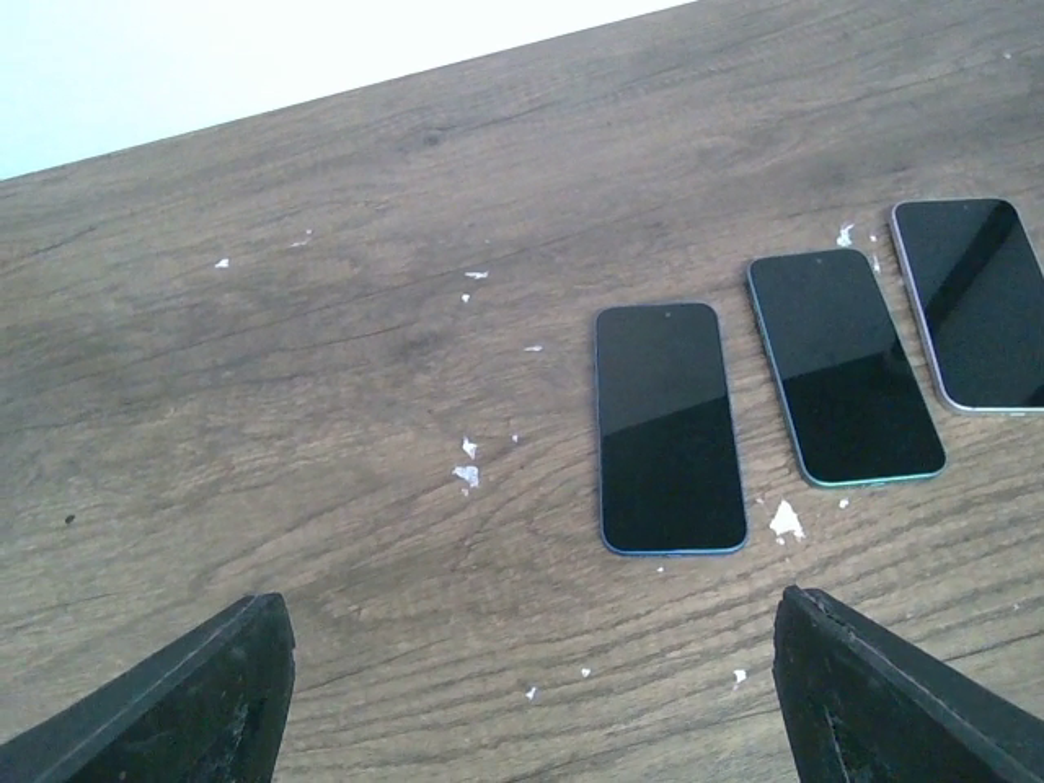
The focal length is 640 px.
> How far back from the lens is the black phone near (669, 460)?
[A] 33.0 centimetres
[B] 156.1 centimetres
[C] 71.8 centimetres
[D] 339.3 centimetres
A
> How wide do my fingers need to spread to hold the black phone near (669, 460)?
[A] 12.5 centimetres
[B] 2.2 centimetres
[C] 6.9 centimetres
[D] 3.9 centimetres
C
